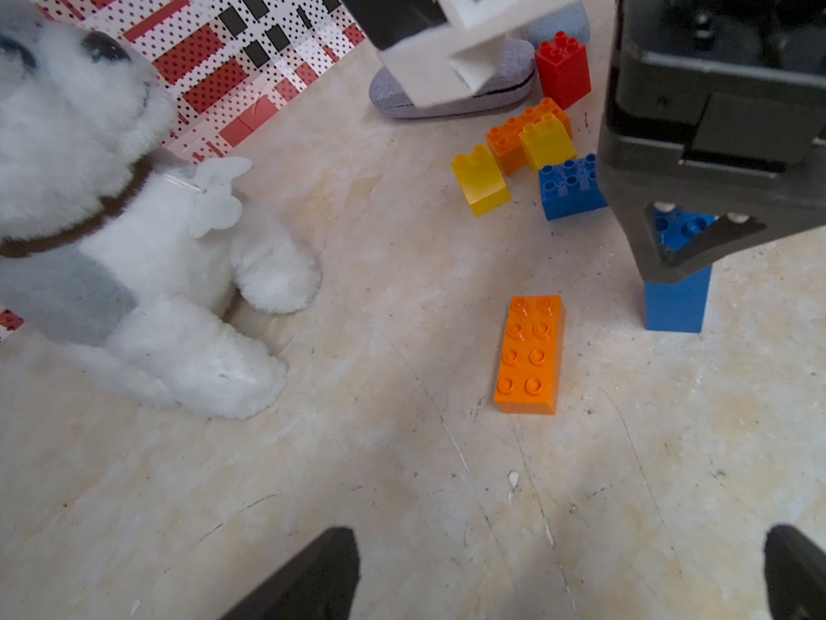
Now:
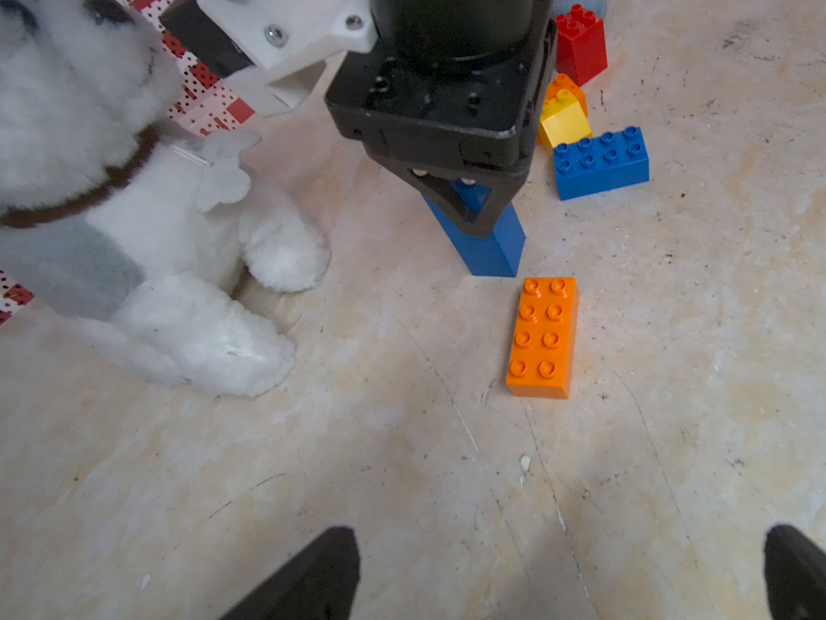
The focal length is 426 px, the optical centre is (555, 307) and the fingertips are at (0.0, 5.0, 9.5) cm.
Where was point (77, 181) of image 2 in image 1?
[72, 212]
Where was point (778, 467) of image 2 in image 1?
[758, 477]
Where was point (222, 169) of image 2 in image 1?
[214, 196]
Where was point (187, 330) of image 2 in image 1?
[179, 353]
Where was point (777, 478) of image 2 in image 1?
[757, 488]
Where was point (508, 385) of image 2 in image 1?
[496, 402]
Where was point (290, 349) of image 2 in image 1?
[281, 370]
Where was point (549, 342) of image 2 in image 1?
[535, 359]
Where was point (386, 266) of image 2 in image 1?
[377, 286]
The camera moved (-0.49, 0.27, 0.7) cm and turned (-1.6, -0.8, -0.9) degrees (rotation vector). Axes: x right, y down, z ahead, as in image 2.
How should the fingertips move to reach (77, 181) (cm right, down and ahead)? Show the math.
In image 1: (72, 212)
Lens distortion: small, but non-square pixels can throw off triangulation
Depth ≈ 19.2 cm
Right of the camera ≈ -21.7 cm
Down from the camera ≈ -5.3 cm
Offset = (right, down, depth) − fingertips = (-21.7, -5.3, 19.2) − (0.0, 5.0, 9.5) = (-21.7, -10.3, 9.7) cm
Would the fingertips close on that exact spot? no
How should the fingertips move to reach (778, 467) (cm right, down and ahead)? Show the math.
In image 1: (758, 477)
Lens distortion: small
Corrected for the turn = (758, 477) rotated by (1.6, 0.8, 0.9) degrees = (761, 468)
Parallax in x = 761 − 778 = -17 px
Pixels from centre = 761 − 555 = 206 px
Depth = (focal length × move right − pixels from centre × move ahead) / parallax = (426 × (-0.49) − 206 × 0.7) / (-17) = (-208.74 − 144.2) / (-17) = -352.94 / (-17) = 20.8 cm
Right of the camera ≈ 10.9 cm
Down from the camera ≈ 7.4 cm
Offset = (right, down, depth) − fingertips = (10.9, 7.4, 20.8) − (0.0, 5.0, 9.5) = (10.9, 2.4, 11.3) cm
Would the fingertips close on that exact spot? no
